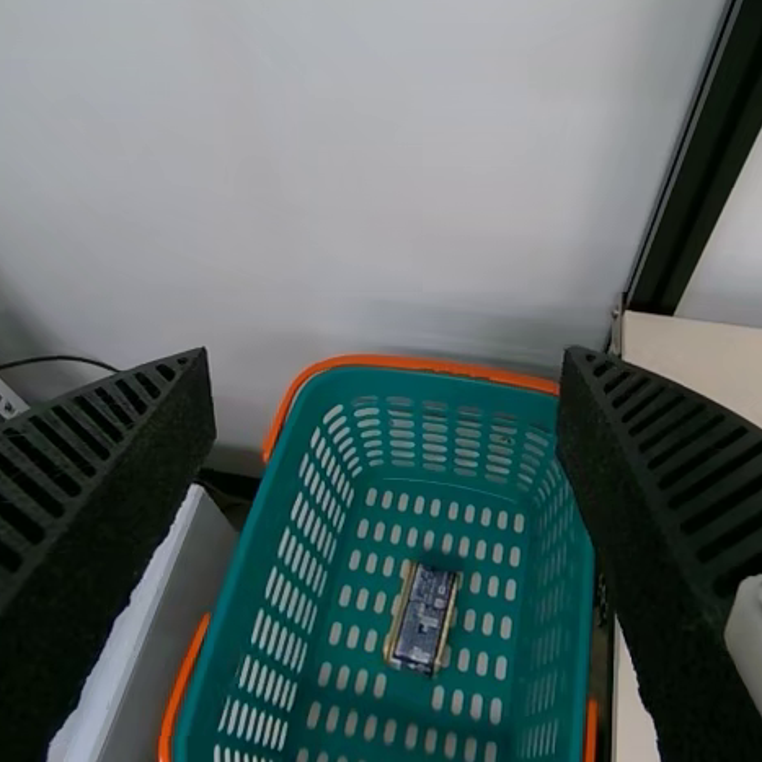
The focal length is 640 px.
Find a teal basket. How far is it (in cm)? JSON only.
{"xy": [398, 467], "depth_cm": 71.5}
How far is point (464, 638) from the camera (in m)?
0.623
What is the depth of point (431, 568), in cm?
61.3
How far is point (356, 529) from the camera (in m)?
0.689
